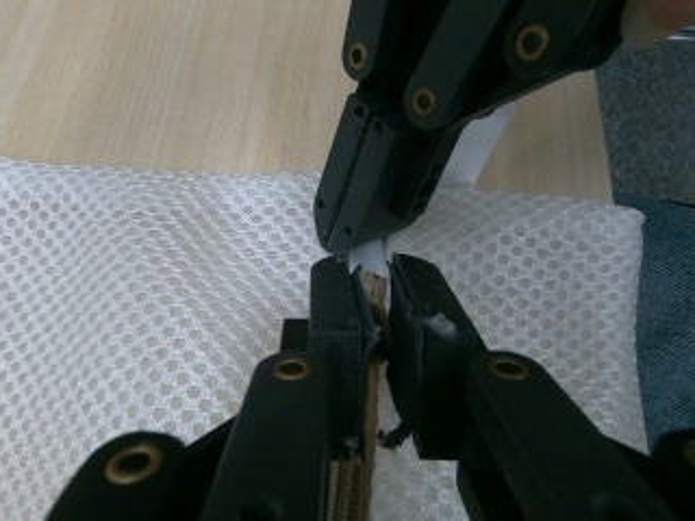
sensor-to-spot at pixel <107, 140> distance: 14.6 cm
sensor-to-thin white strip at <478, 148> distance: 12.7 cm
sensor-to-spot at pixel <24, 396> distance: 11.1 cm
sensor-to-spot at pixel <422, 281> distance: 8.6 cm
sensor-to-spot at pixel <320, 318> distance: 7.7 cm
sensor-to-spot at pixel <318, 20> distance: 16.8 cm
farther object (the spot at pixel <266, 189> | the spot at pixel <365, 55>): the spot at pixel <266, 189>
